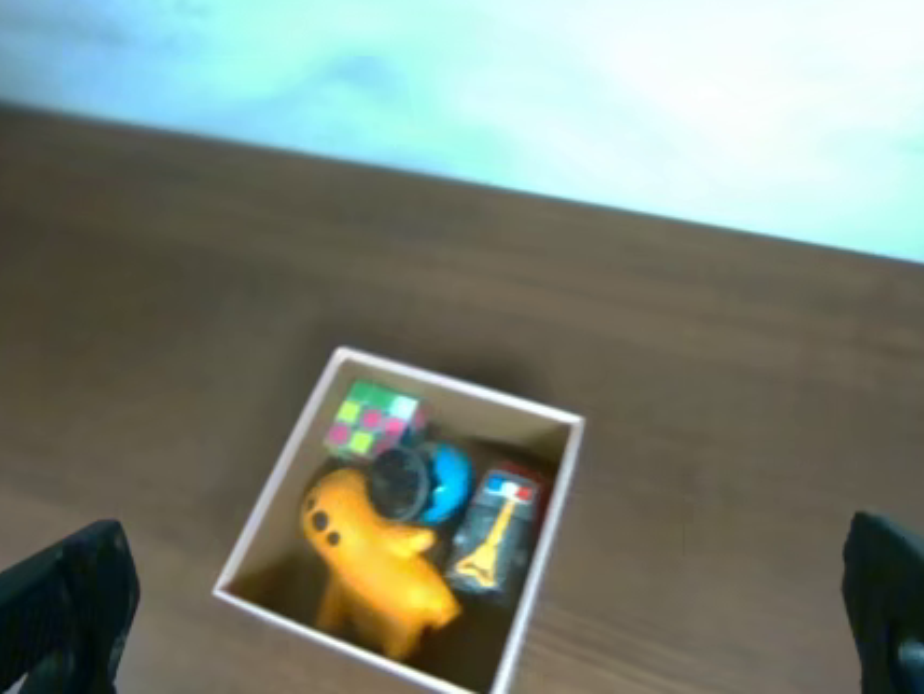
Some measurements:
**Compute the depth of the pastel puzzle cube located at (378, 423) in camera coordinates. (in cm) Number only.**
53.3

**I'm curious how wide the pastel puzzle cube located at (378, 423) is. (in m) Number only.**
0.065

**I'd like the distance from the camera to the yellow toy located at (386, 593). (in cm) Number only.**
46.0

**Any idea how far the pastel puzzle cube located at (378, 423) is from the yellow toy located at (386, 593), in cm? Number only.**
12.5

